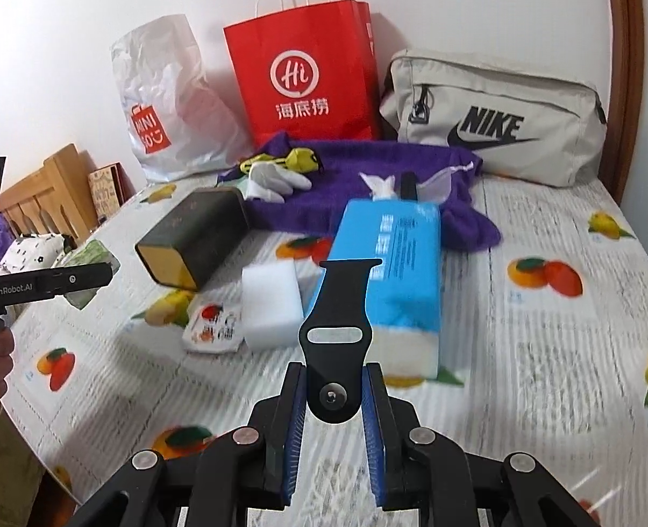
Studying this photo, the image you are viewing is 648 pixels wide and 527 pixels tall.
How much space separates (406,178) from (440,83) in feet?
0.538

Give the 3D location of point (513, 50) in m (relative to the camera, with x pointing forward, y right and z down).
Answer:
(0.446, 0.343, -0.405)

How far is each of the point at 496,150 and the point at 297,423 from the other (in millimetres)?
470

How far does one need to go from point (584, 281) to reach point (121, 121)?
1.075m

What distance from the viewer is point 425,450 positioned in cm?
6.6

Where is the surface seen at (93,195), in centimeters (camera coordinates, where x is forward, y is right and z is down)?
(90.1, -77.4, -24.2)

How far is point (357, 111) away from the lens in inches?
20.04

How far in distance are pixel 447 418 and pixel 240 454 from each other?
17.3 centimetres

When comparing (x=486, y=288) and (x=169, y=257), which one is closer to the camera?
(x=486, y=288)

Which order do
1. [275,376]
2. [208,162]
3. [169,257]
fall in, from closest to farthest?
[275,376]
[169,257]
[208,162]

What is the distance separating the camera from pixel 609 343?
0.200 meters

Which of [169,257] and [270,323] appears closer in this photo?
[270,323]

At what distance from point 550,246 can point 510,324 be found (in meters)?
0.137

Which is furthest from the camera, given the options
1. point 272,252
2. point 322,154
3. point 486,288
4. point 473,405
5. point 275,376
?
point 322,154

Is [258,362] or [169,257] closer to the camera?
[258,362]

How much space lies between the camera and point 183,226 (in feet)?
1.078

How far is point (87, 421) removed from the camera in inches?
8.81

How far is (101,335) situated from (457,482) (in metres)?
0.384

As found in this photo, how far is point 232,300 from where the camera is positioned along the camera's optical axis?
0.323 meters

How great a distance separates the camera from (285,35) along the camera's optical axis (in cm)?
44.7

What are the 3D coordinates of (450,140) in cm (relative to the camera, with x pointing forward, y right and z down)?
(44.6, 18.6, -18.7)

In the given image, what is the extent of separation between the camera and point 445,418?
19.3 cm

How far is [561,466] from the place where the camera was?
142 millimetres
